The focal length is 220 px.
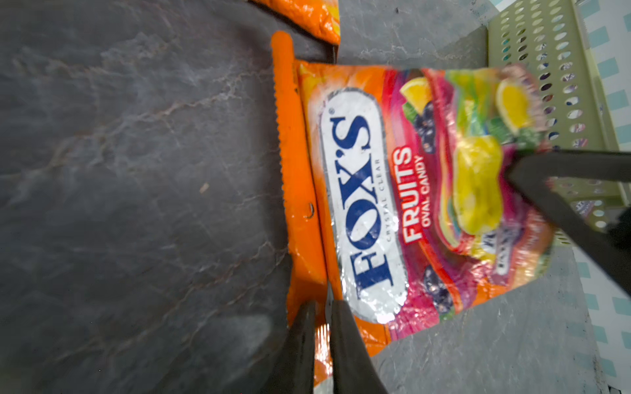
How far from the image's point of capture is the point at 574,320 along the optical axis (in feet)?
1.120

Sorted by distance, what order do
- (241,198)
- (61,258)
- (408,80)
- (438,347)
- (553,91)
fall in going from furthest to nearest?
1. (553,91)
2. (438,347)
3. (408,80)
4. (241,198)
5. (61,258)

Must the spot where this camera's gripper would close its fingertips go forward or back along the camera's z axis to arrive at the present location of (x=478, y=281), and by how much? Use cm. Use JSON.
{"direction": "forward", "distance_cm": 3.1}

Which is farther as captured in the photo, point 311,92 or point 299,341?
point 311,92

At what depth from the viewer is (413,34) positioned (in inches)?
7.88

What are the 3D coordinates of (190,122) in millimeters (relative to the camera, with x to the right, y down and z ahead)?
(-50, -25, 85)

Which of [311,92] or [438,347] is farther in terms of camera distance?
[438,347]

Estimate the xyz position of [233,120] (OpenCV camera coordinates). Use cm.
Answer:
(-3.7, -2.9, 9.5)

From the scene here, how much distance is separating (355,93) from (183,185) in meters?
0.082

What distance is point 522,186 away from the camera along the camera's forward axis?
4.89 inches

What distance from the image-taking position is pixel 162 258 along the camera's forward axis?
0.074 m

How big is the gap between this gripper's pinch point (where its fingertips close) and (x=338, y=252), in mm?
27

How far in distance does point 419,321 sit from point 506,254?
69 mm

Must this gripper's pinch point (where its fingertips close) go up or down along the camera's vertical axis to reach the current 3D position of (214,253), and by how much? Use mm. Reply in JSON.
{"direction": "up", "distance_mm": 29}

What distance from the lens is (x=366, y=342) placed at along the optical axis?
10.1 cm

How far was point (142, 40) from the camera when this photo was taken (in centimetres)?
8.1

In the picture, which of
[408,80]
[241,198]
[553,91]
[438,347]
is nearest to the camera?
[241,198]

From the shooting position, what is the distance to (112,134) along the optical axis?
72 millimetres

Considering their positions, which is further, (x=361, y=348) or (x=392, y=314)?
(x=392, y=314)

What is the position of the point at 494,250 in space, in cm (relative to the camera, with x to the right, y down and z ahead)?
(10.2, 3.2, 12.9)

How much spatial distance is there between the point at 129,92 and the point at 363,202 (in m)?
0.098

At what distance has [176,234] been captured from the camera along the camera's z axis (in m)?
0.077

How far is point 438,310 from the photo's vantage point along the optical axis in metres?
0.115

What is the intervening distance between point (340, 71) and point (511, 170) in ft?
0.362

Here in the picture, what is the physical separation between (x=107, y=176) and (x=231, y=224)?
0.133 ft

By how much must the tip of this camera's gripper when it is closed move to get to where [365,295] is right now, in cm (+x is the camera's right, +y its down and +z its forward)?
(2.1, -0.5, 0.6)

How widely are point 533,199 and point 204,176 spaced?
0.553ft
